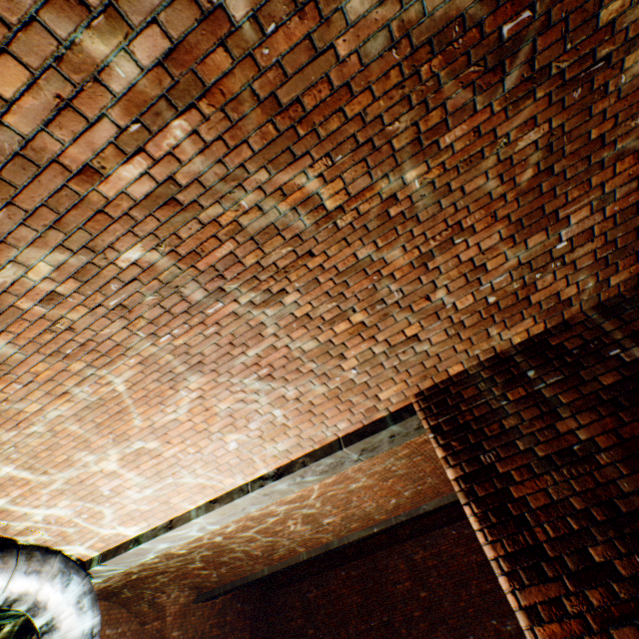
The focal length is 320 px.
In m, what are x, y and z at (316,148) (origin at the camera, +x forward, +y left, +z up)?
(1.65, 0.02, 0.89)

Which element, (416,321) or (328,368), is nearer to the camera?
(416,321)

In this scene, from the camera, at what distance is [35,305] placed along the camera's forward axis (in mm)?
1892

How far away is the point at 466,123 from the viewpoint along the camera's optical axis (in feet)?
5.73

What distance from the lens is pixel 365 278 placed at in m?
2.34

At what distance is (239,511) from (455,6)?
4853 millimetres

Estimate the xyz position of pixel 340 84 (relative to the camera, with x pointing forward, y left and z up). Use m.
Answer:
(1.48, -0.10, 1.09)

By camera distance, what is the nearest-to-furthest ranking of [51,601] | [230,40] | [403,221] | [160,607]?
[230,40] → [403,221] → [51,601] → [160,607]

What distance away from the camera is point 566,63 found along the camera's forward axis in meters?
1.65

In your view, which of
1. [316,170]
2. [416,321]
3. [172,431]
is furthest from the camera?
[172,431]

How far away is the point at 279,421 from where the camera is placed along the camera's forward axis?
10.5 ft

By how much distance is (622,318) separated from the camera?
2.65 m

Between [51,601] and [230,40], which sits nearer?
[230,40]

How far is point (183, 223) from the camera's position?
176 cm

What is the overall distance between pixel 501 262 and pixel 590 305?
1.09m

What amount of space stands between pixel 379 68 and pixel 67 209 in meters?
1.63

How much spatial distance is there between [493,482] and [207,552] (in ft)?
23.0

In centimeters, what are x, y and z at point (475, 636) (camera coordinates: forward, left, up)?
(902, -441, -895)

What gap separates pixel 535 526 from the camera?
7.42 feet

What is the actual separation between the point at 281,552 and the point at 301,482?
212 inches

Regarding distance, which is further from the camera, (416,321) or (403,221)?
(416,321)

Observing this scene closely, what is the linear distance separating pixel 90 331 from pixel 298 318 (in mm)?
1409

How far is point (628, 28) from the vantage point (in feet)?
5.24
